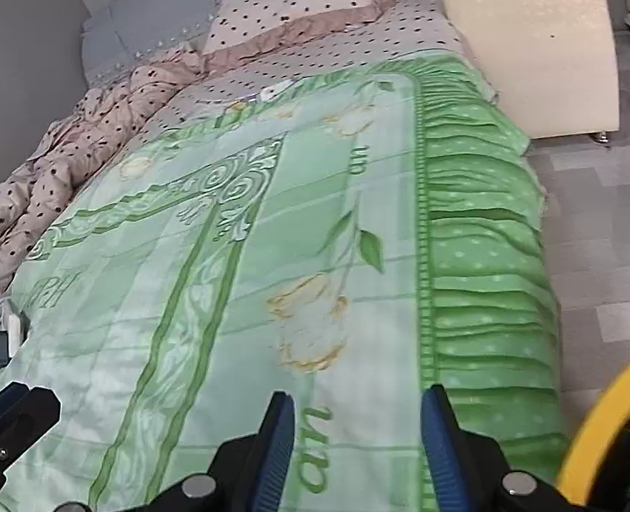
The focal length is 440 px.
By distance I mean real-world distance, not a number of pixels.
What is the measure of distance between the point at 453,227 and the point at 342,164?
0.663ft

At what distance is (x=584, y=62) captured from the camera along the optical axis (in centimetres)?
96.5

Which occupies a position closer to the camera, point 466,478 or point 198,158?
point 466,478

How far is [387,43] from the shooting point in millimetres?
1051

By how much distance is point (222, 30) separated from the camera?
1.601 metres

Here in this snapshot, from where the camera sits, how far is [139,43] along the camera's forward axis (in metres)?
2.038

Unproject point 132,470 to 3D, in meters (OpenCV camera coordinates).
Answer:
(-0.168, 0.186, 0.335)

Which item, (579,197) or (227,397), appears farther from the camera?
(579,197)

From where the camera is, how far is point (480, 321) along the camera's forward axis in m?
0.305

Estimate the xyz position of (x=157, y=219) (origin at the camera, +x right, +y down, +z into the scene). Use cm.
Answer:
(-26.5, -6.3, 70.5)

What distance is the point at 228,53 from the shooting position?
1.590 m

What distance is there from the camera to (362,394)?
29.1 cm

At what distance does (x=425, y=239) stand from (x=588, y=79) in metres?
1.032

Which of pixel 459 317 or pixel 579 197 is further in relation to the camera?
pixel 579 197

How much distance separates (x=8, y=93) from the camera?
5.797 feet

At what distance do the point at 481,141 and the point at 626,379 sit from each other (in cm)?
34.0

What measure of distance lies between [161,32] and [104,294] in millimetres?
1891

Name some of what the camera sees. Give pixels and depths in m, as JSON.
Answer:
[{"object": "cream nightstand", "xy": [535, 28], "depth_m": 0.954}]
